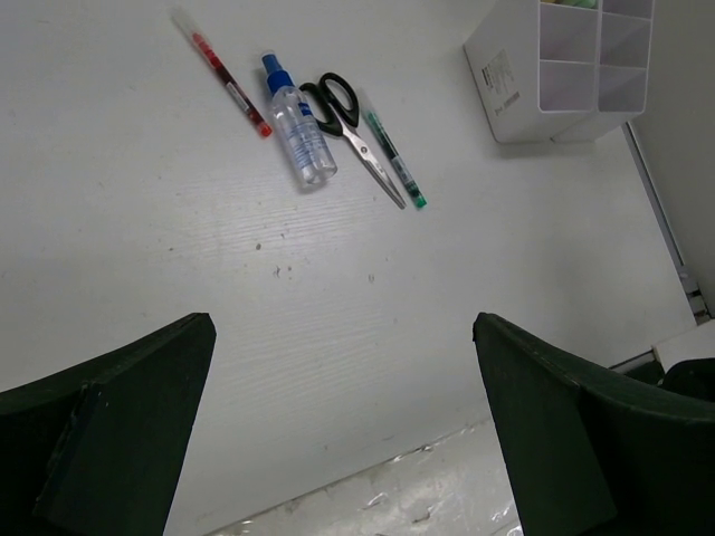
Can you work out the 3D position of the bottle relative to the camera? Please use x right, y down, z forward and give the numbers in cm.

-6.0, -13.8, 39.4

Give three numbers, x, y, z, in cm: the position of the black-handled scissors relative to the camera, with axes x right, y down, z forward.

-2.0, -15.3, 44.0

